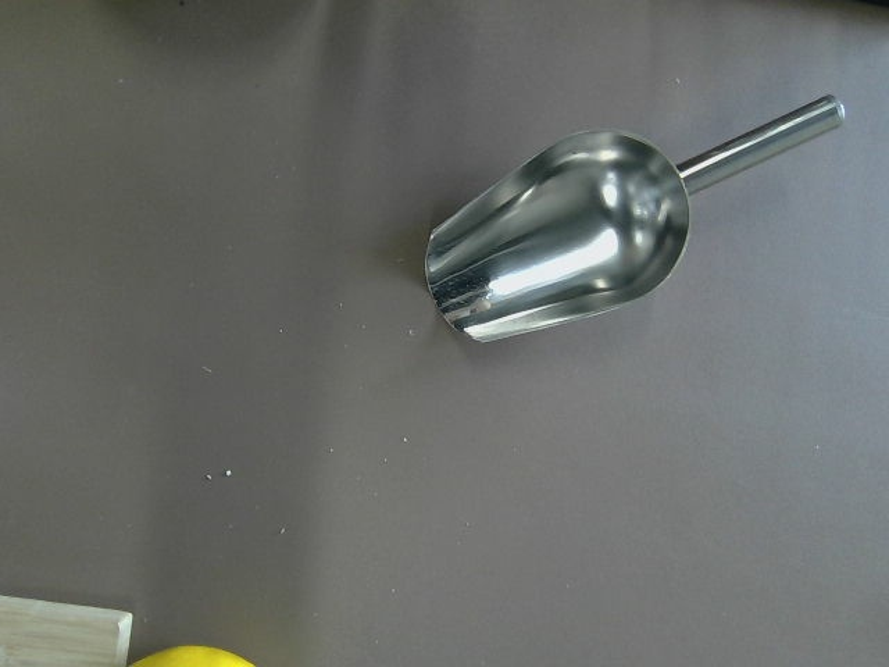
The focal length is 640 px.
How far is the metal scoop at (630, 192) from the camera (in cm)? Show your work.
True size ~ 8.5 cm
Edges: (591, 133), (677, 262)
Apparent size = sqrt((677 - 591)**2 + (262 - 133)**2) = 155 px
Depth = focal length * true size / apparent size = 640 * 8.5 / 155 = 35.1 cm
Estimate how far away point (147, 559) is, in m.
0.36
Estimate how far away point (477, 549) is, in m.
0.38
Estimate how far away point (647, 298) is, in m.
0.39
